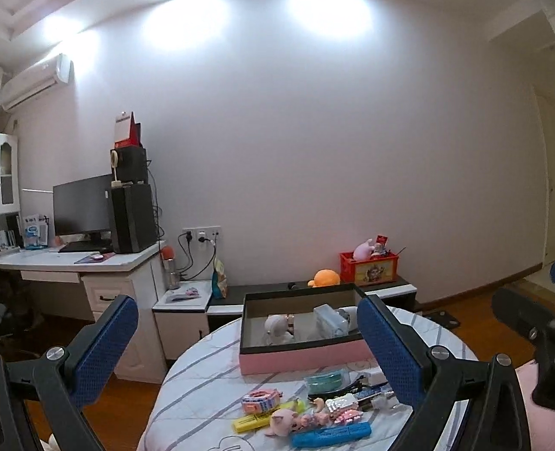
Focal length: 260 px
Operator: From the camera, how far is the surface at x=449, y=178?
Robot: approximately 1.68 meters
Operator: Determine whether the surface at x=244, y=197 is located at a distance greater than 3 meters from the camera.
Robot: no
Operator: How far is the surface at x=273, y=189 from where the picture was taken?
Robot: approximately 1.59 meters
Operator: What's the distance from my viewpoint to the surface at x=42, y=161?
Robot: approximately 1.43 meters
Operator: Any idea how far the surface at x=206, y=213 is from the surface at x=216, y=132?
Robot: approximately 0.51 meters
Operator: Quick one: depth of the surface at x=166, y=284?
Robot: approximately 1.47 meters
